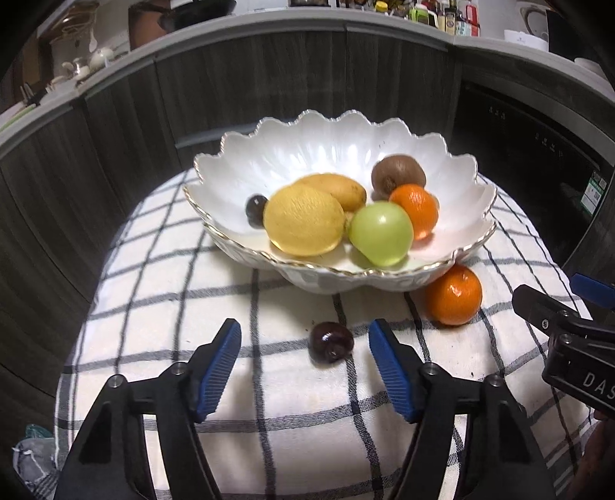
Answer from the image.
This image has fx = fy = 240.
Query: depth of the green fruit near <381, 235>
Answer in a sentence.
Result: The camera is 15.3 cm from the green fruit near <381, 235>.
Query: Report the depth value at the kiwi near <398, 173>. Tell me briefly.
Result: 20.2 cm.
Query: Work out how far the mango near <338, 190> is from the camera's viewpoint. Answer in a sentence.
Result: It's roughly 19.6 cm from the lens.
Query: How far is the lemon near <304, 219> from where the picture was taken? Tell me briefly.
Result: Close to 15.6 cm.
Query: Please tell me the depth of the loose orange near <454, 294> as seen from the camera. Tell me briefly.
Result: 13.5 cm.
